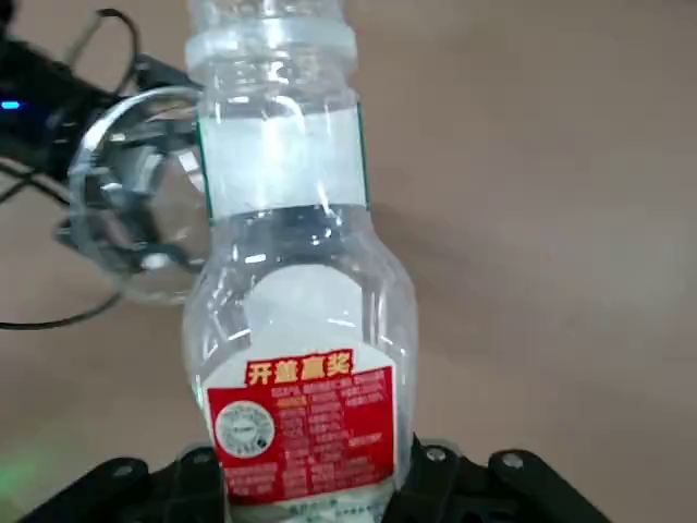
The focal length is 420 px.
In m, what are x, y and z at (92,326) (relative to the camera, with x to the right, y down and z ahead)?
(-0.402, 0.098, 0.653)

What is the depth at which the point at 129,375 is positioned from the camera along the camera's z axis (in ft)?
2.11

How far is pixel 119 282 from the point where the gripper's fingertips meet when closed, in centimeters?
15.9

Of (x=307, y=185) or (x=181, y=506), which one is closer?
(x=181, y=506)

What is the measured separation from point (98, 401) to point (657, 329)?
795 mm

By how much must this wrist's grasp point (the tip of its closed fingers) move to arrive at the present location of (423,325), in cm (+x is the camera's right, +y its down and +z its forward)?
(10.6, 2.8, 40.9)

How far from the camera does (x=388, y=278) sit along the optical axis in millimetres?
110

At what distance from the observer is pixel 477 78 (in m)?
0.55

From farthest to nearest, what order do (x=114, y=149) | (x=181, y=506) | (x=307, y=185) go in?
(x=114, y=149)
(x=307, y=185)
(x=181, y=506)

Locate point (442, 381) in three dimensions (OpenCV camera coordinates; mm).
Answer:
(124, 158, 561)

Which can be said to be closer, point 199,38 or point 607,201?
point 199,38

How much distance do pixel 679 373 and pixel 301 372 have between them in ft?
1.96

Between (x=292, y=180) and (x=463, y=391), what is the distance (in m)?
0.52

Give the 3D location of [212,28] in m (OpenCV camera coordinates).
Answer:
(-0.032, -0.055, 0.098)

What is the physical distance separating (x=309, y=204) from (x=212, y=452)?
68mm

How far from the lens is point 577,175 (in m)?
0.53

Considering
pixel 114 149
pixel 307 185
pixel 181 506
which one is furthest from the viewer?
pixel 114 149

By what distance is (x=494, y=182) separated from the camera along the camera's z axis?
1.785 ft

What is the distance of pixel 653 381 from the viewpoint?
0.52m

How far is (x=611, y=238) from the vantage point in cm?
52.1

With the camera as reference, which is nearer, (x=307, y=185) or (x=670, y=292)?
(x=307, y=185)

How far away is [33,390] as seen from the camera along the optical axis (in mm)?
674

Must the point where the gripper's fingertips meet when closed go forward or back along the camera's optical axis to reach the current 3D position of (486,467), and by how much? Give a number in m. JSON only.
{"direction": "back", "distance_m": 0.047}

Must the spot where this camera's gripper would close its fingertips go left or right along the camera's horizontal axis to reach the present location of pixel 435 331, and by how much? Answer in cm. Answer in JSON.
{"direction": "right", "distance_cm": 12.2}

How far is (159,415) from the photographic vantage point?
63.6cm

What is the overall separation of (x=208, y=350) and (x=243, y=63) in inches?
2.68

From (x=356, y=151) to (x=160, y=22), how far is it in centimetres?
67.4
